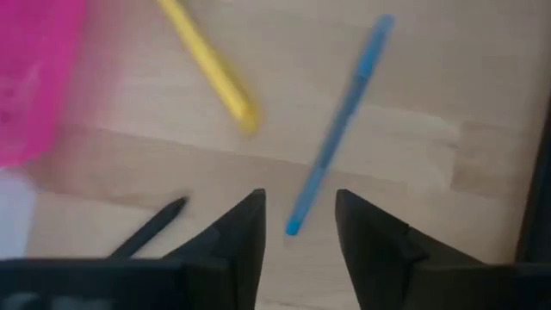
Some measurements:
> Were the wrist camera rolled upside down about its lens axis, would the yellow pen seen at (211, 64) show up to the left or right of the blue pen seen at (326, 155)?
right
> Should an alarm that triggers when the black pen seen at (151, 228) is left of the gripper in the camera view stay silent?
no
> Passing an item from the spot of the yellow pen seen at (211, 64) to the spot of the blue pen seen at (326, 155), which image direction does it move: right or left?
right
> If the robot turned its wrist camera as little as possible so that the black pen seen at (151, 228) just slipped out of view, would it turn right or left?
right
